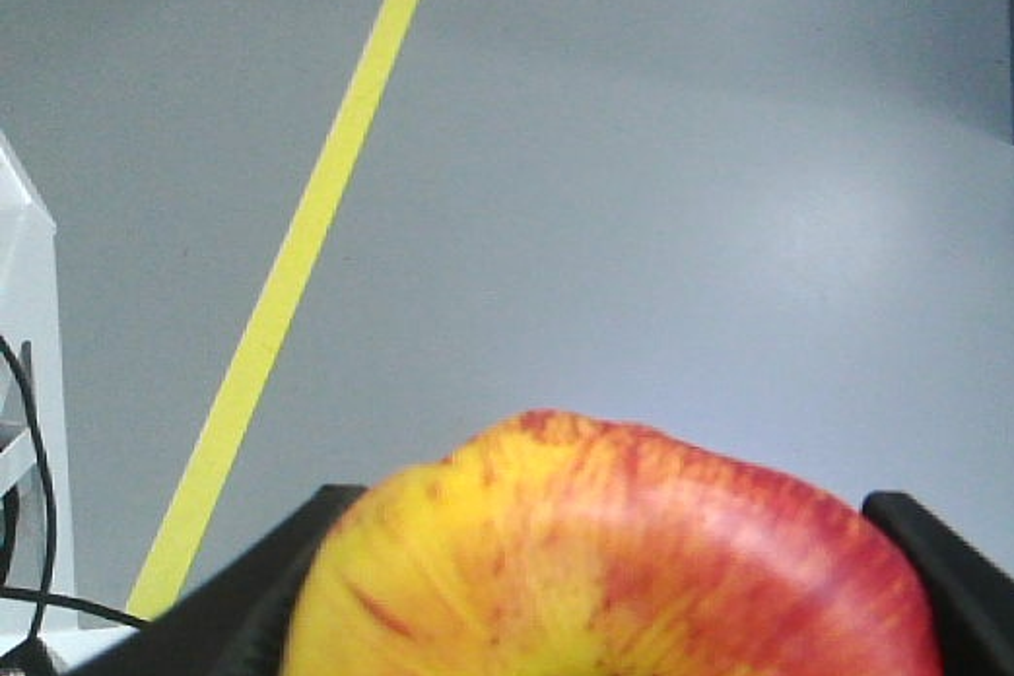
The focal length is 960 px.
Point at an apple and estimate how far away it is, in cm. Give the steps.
Pixel: (579, 616)
Edge pixels: (294, 613), (929, 613)
Span in pixels = 929 - 294 = 635 px
Actual span ≈ 6.1 cm
Distance = focal length × actual span / span in pixels = 960 × 6.1 / 635 = 9.2 cm
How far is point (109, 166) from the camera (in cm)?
149.4
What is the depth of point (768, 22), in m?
1.586
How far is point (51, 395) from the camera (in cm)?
75.1
